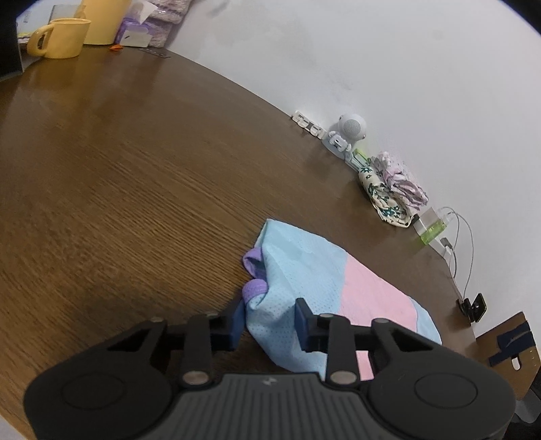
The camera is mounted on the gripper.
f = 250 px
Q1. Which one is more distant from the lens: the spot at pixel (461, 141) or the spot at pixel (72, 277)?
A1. The spot at pixel (461, 141)

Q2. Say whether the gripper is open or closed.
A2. It appears open.

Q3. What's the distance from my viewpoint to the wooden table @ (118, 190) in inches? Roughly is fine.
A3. Roughly 7 in

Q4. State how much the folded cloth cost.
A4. Can't tell from the photo.

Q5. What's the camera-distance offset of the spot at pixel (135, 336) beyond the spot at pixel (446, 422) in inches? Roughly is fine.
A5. Roughly 2 in

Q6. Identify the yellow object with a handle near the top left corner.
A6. It looks like a yellow mug.

